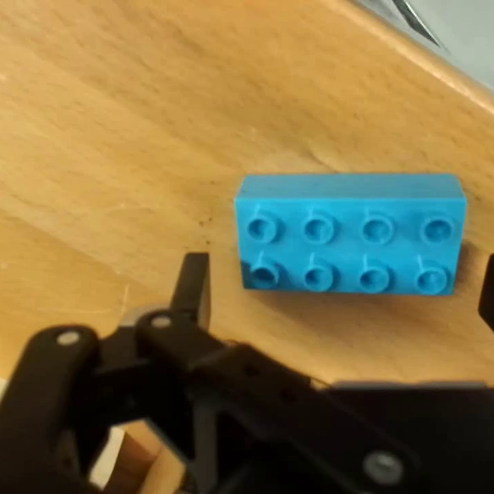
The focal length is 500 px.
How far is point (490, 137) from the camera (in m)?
0.16
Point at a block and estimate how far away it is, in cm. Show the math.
Location: (350, 234)
Edge pixels: (238, 232), (462, 235)
Size in pixels = √((462 − 238)² + (235 − 232)²) = 224 px
Actual size ≈ 6.8 cm
Distance from the camera = focal length × actual size / size in pixels = 500 × 6.8 / 224 = 15.2 cm
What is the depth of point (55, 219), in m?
0.21
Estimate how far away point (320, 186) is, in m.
0.16
